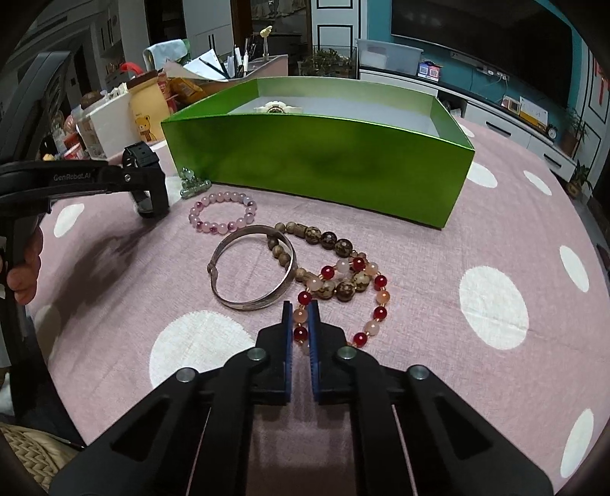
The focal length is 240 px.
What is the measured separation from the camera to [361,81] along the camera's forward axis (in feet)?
0.848

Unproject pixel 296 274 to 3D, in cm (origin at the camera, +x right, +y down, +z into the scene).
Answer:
(-0.3, 1.6, 14.4)

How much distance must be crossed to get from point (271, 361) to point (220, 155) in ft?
0.589

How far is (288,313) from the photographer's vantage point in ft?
0.355

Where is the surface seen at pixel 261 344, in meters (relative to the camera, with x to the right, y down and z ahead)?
(-0.016, 0.039, 0.089)

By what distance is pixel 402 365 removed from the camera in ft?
0.351

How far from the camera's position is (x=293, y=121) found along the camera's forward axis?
0.147 meters

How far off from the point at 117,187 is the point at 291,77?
0.947 feet

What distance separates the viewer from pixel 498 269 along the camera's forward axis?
14.0cm

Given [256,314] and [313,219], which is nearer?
[256,314]

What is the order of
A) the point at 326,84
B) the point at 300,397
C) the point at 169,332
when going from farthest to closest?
the point at 326,84, the point at 169,332, the point at 300,397

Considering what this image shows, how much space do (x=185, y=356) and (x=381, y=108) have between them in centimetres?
35.8

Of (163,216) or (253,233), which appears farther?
(163,216)

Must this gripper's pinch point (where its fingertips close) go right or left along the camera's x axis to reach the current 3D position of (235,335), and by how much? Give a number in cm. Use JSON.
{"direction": "left", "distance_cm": 3.9}

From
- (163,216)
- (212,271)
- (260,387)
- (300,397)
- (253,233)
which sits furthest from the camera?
(163,216)

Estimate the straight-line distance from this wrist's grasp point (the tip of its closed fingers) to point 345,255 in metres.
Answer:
0.049

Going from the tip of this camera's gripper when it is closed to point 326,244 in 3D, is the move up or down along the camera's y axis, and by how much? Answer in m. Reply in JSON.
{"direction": "up", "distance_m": 0.039}

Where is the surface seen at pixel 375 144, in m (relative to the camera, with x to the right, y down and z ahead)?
(0.049, -0.068, 0.140)

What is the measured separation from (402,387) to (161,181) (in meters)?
0.216

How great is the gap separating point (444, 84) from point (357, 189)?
1887 millimetres

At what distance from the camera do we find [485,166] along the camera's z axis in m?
0.250

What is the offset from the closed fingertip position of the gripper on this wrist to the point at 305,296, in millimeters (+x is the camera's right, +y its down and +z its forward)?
(1, -8, 6)

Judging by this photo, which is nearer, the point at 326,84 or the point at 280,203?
the point at 280,203

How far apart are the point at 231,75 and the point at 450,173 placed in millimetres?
496

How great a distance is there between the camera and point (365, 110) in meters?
0.290

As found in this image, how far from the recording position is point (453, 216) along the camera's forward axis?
0.180 meters

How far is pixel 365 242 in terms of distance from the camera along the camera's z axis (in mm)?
164
